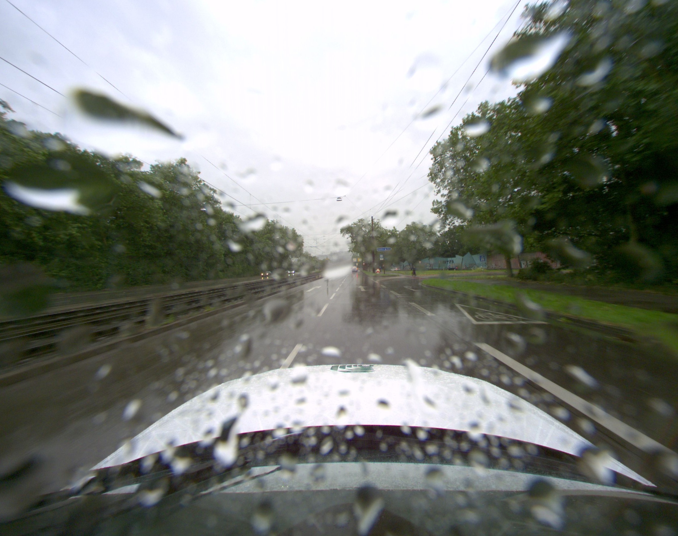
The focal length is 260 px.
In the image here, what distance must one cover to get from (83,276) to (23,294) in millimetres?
4737

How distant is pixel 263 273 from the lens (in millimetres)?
80685

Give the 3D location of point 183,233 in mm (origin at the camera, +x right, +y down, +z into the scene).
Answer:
(-21809, -4771, 37969)

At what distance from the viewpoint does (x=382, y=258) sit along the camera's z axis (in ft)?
146

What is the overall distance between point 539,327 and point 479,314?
186 centimetres

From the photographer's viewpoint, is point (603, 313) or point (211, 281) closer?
point (603, 313)

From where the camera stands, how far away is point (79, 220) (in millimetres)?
25396

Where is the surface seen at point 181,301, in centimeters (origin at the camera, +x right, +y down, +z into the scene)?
(-734, 156, 1267)

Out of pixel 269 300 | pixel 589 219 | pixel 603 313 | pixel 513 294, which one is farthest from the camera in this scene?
pixel 589 219

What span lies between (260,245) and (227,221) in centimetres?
1334

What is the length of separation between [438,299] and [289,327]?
7.72 meters

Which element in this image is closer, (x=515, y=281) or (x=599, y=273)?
(x=599, y=273)

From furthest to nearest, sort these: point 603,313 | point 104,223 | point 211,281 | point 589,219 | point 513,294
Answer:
point 211,281, point 104,223, point 589,219, point 513,294, point 603,313

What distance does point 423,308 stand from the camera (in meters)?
9.60

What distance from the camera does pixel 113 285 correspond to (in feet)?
96.2

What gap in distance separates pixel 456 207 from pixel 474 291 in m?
12.6

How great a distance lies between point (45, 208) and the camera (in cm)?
2231

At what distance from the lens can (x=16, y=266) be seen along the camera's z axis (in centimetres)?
2128

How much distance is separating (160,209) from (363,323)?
32325 mm

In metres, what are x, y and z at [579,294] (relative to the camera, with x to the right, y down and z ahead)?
(11.81, 1.27, 12.54)

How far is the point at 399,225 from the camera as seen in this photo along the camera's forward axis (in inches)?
1711

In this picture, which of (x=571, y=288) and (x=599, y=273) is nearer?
(x=571, y=288)

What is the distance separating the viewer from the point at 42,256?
76.7 ft
